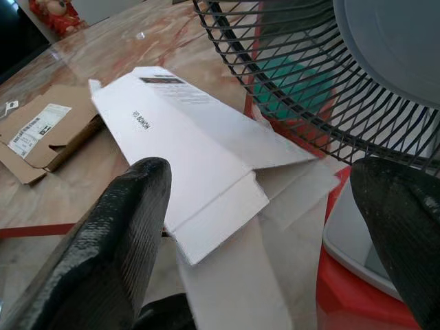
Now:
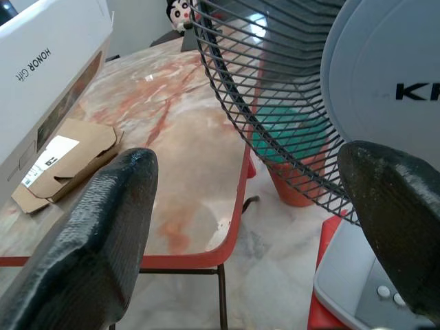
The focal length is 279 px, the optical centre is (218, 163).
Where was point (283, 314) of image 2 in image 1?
[292, 268]
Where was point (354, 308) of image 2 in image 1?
[364, 257]
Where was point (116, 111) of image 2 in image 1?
[108, 73]
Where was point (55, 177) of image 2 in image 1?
[50, 146]
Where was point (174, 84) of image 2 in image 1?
[167, 39]
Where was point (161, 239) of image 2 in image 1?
hidden
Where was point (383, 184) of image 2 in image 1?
on the gripper
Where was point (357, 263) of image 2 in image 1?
hidden
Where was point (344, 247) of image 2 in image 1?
hidden
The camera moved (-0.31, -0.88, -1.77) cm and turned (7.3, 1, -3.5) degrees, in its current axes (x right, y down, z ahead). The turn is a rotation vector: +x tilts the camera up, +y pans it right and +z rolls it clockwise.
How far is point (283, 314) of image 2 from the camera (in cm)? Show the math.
In image 1: (292, 268)
Lens distortion: small
Corrected for the turn = (292, 268) rotated by (-7.3, -1, 3.5) degrees = (283, 315)
Shift in y = 315 - 314 = 1 px, too small to triangulate
Estimated depth ≈ 82.9 cm
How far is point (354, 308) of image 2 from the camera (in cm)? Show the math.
In image 1: (364, 257)
Lens distortion: small
Corrected for the turn = (364, 257) rotated by (-7.3, -1, 3.5) degrees = (358, 307)
Shift in x = 358 - 354 = 4 px, too small to triangulate
Estimated depth ≈ 36.9 cm
